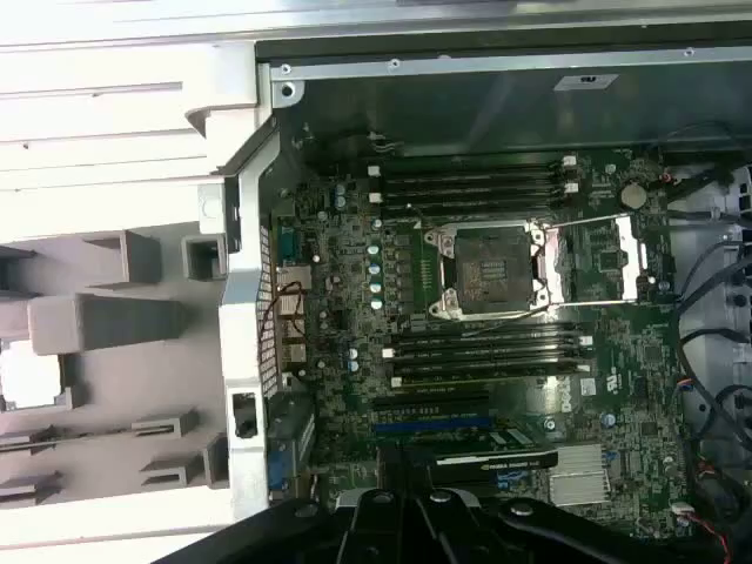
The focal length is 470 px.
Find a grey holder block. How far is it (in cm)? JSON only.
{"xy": [79, 322], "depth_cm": 22.7}
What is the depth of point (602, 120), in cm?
30.8
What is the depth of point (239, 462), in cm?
20.3
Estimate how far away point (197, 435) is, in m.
0.363
